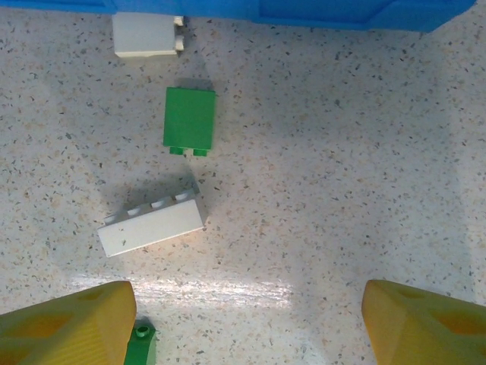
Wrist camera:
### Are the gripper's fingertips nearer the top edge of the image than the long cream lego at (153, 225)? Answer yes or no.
no

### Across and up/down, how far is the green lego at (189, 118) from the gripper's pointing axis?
3.7 cm left, then 2.6 cm up

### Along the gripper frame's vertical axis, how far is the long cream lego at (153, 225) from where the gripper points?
3.0 cm down

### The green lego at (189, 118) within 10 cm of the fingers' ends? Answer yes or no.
no

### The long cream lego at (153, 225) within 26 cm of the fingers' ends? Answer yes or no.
yes

